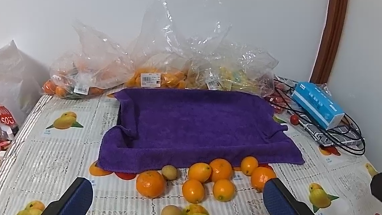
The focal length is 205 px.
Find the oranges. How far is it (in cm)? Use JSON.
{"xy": [200, 172], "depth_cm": 30.1}
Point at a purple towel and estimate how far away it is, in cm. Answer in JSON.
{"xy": [199, 130], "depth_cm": 42.6}
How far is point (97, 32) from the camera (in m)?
0.398
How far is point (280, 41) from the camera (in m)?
0.633
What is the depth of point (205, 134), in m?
0.416
